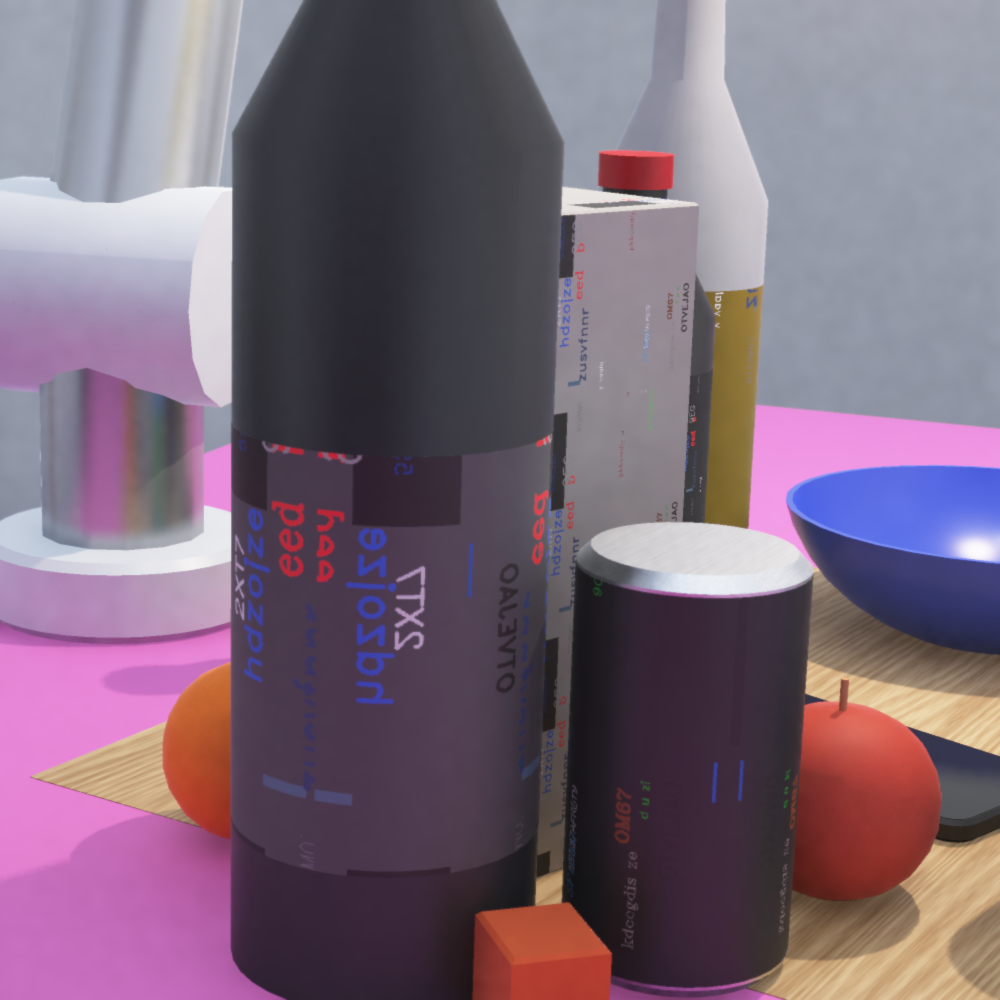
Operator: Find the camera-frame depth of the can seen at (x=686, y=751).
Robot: 56.9 cm.
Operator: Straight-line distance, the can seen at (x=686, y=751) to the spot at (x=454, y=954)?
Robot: 8.4 cm.
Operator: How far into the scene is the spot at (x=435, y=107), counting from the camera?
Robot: 52.4 cm.
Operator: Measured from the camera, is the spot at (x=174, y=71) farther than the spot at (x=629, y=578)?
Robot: Yes.
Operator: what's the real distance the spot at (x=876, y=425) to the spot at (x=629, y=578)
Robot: 86.8 cm.
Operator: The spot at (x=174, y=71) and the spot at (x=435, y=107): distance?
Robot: 39.4 cm.
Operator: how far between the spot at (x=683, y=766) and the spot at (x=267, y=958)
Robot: 12.7 cm.
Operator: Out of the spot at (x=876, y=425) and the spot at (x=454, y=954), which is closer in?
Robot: The spot at (x=454, y=954).
